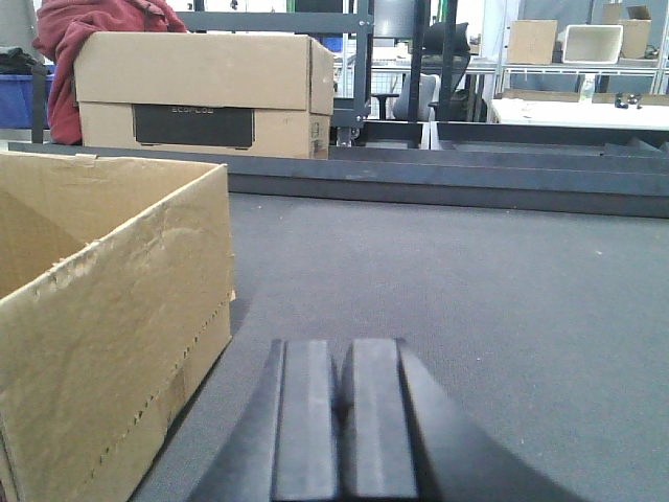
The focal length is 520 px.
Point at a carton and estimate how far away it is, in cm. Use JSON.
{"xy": [207, 93], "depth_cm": 99.4}
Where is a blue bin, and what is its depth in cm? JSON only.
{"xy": [15, 86], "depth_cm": 152.3}
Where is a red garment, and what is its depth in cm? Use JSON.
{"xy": [66, 21], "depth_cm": 101.8}
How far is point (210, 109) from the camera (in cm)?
100.6
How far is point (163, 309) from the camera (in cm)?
37.5
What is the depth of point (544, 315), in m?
0.60
